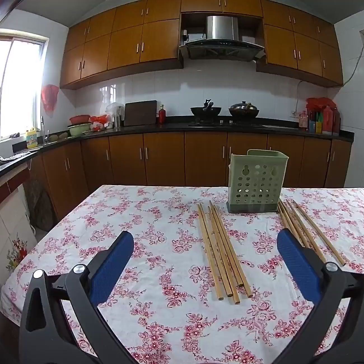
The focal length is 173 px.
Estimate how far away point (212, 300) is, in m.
0.191
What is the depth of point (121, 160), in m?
1.534
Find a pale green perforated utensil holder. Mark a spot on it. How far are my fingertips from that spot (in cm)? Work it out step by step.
Where the fingertips would meet: at (205, 227), depth ≈ 13.1 cm
Pale green perforated utensil holder: at (255, 183), depth ≈ 38.4 cm
Forward = object depth - fingertip depth = 38.4 - 13.1 = 25.3 cm
Right of the fingertips ≈ 11.4 cm
Down from the fingertips ≈ -3.1 cm
Distance = √(forward² + right² + down²) = √(25.3² + 11.4² + (-3.1)²) = 27.9 cm
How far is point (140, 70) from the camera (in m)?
1.631
